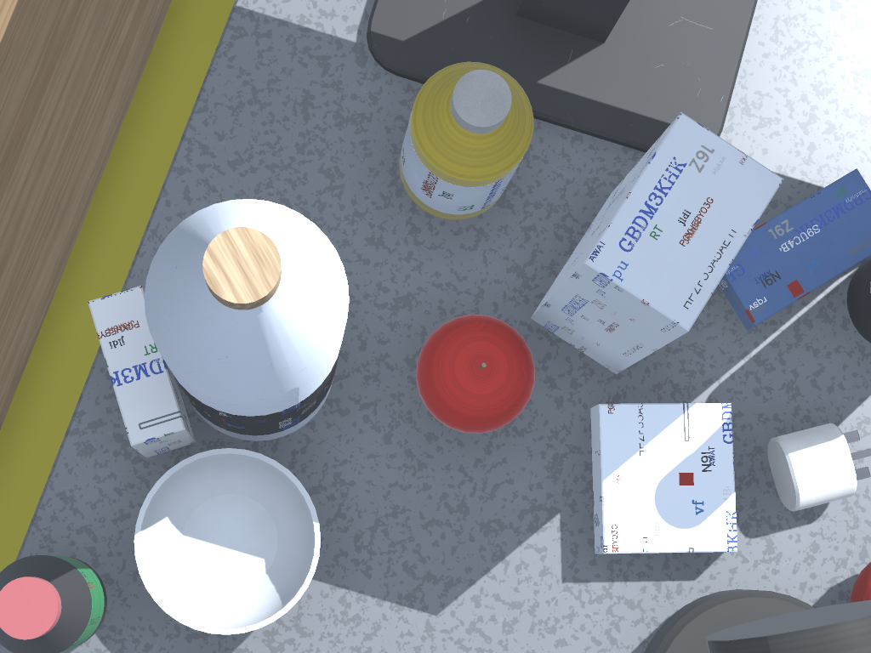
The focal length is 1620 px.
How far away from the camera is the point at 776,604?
0.901 metres

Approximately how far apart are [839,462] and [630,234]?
0.226 meters

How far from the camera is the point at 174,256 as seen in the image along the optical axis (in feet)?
2.233

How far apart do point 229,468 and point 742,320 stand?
311 mm

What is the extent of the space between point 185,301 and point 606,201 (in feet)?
1.206

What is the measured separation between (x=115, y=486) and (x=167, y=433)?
0.102m

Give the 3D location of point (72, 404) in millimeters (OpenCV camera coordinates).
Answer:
(-409, 88, 1833)

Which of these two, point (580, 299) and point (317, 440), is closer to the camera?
point (580, 299)

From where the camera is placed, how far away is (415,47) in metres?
0.956

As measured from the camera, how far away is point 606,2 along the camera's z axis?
0.906m

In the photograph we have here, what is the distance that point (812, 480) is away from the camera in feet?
2.989

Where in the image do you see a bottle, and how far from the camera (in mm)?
[249,315], 647 mm

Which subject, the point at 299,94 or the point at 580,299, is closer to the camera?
the point at 580,299

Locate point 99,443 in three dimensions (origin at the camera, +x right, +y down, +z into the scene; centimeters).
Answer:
(-19.0, 6.6, 91.6)

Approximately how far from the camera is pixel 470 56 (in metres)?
0.958

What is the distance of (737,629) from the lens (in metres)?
0.801

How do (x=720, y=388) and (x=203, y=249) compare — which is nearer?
(x=203, y=249)

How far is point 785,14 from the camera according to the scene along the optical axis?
3.248 feet
